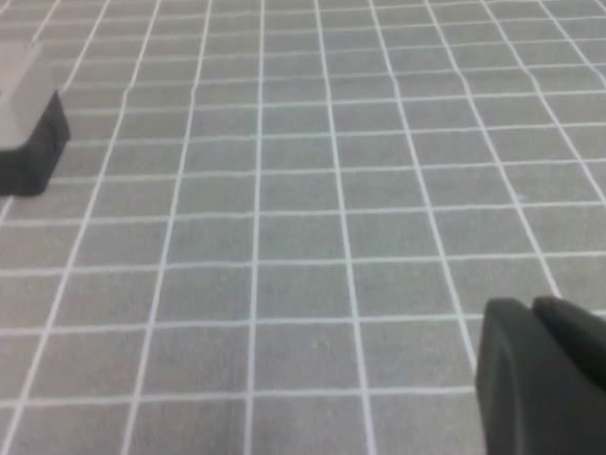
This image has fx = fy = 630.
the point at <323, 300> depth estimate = 30.1 cm.
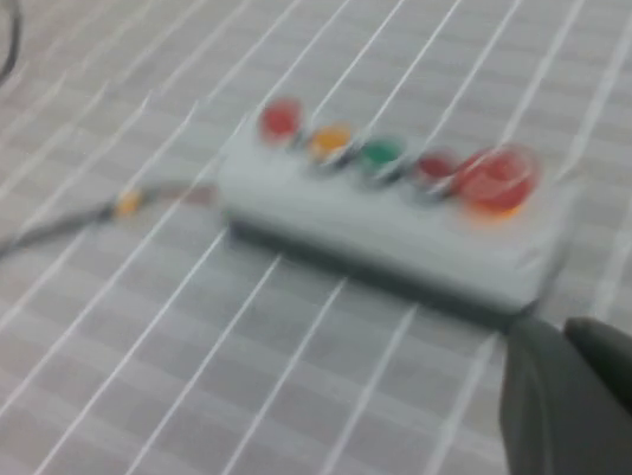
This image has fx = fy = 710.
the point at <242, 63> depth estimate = 63.5 cm.
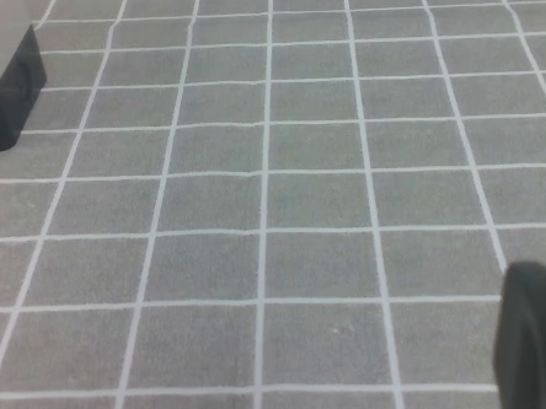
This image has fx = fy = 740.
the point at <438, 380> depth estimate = 26.1 cm.
